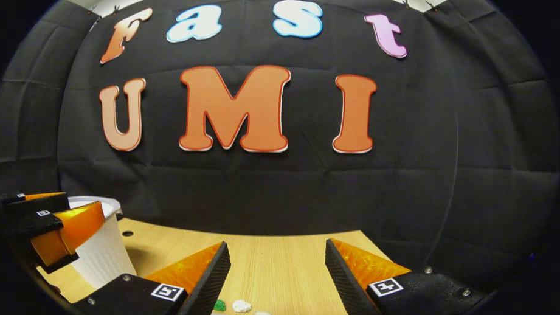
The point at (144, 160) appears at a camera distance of 542 mm.
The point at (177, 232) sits 608 mm from the camera.
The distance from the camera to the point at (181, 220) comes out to 615 mm.
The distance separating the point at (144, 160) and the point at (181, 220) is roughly 281 mm.
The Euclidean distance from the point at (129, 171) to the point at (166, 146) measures 203 mm.
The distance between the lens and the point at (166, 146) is 542 mm.
